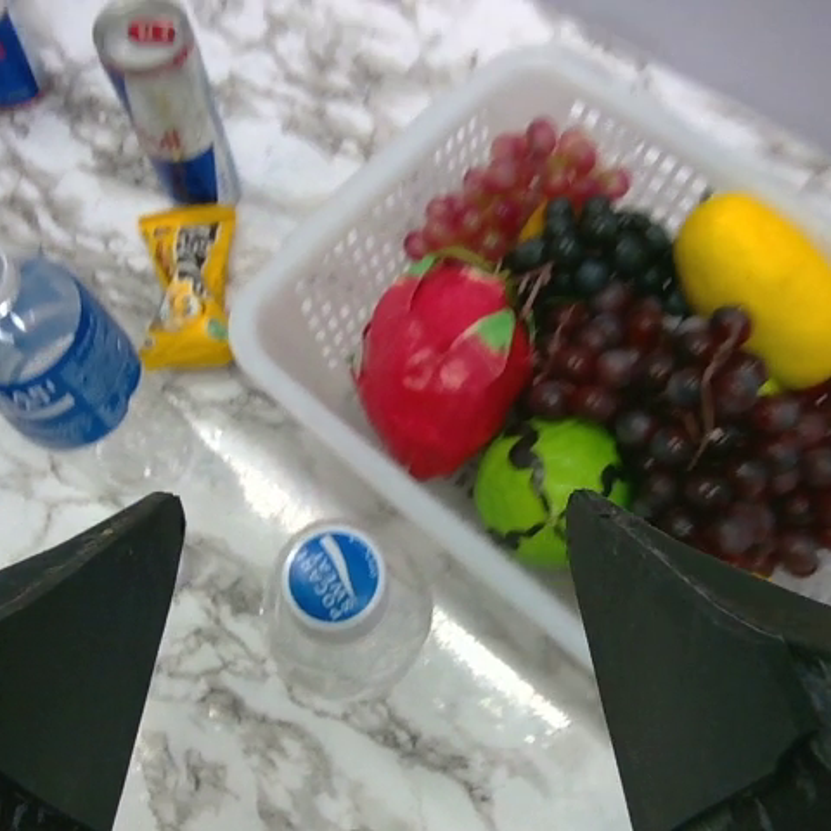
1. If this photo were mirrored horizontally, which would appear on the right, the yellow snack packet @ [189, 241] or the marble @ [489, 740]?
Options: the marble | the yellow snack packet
the yellow snack packet
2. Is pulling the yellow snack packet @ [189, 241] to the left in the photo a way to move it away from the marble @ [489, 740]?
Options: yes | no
yes
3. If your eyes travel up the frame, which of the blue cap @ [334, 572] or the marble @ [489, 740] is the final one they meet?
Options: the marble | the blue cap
the blue cap
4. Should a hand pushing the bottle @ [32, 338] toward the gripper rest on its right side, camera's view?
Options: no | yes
no
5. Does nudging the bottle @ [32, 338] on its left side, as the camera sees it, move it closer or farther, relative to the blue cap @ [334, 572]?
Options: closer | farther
closer
